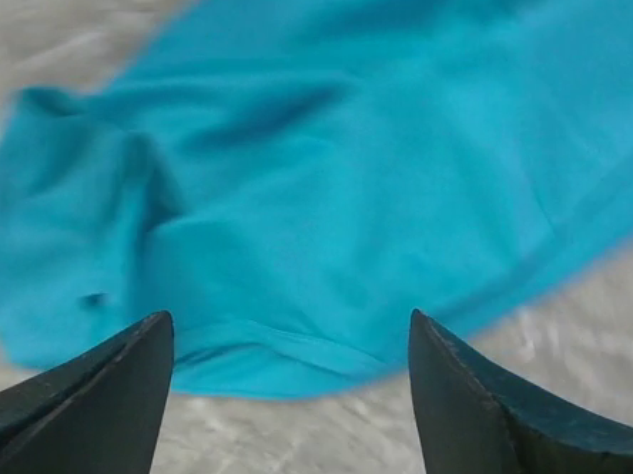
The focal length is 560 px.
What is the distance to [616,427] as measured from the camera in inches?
2.99

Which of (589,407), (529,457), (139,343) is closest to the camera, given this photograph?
(529,457)

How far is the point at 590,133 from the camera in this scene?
11.80 inches

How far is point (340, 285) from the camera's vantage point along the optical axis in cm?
28.8

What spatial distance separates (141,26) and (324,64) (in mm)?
111

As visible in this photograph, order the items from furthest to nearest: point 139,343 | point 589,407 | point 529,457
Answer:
1. point 589,407
2. point 139,343
3. point 529,457

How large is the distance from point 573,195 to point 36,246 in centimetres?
28.4

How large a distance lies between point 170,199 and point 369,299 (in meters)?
0.116

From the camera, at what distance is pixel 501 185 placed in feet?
0.946

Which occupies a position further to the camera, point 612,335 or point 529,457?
point 612,335

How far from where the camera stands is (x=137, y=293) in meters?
0.287

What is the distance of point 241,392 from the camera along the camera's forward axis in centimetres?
29.4

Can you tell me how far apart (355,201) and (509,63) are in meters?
0.100

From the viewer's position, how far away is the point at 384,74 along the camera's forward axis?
27.6 centimetres

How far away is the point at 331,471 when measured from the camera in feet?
1.001

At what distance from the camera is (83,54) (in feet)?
1.040

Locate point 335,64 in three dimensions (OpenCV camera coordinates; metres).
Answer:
(0.010, -0.086, 0.284)

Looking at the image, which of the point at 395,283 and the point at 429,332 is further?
the point at 395,283

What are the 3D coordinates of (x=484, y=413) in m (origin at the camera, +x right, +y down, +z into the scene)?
(0.025, 0.026, 0.083)

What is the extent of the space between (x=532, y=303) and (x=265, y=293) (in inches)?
5.66

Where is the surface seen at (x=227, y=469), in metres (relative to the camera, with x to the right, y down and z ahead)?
(-0.050, 0.130, 0.308)

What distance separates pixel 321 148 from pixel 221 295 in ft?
0.300
